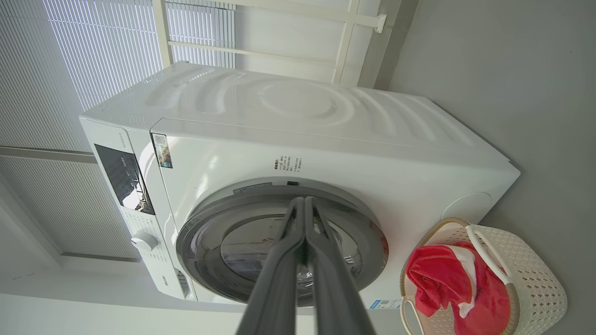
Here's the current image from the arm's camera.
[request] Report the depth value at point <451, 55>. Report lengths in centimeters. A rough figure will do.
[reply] 66 centimeters
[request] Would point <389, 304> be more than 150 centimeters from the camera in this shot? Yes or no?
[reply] no
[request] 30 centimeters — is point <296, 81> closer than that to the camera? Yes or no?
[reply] no
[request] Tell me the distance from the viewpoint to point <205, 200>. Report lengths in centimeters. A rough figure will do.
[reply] 44 centimeters
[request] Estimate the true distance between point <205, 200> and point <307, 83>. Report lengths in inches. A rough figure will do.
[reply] 18 inches
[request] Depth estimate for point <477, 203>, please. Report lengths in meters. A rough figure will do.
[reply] 0.46 meters
